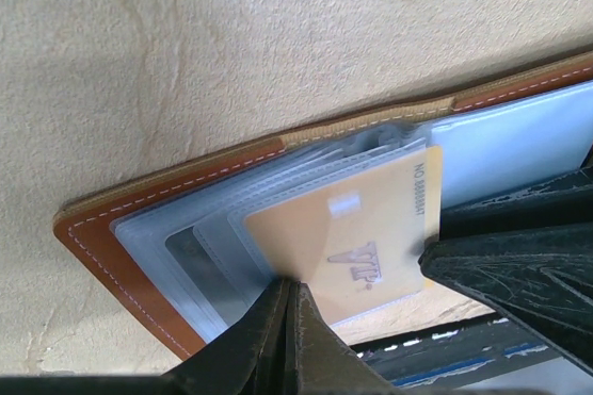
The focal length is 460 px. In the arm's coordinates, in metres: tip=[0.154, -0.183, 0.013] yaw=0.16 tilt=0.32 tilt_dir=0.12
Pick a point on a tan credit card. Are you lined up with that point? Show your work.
Tan credit card: pixel (341, 236)
Going straight down, the gripper lands at: (279, 261)
Gap right in the image ~ 0.017 m
Gap up in the image ~ 0.019 m
Image right, in the arm's axes = (cos(yaw), sin(yaw)) = (cos(0.16), sin(0.16)) = (0.987, 0.159)
Image up, in the arm's axes = (-sin(yaw), cos(yaw)) = (-0.159, 0.987)
Move = gap right * image right + gap up * image up = 0.017 * (0.987, 0.159) + 0.019 * (-0.159, 0.987) = (0.014, 0.021) m
Target = tip + move = (0.154, -0.183) + (0.014, 0.021) = (0.168, -0.162) m
Distance to move = sqrt(0.014**2 + 0.021**2) = 0.025 m
Lined up (within 0.02 m)? 0.025 >= 0.02, so no
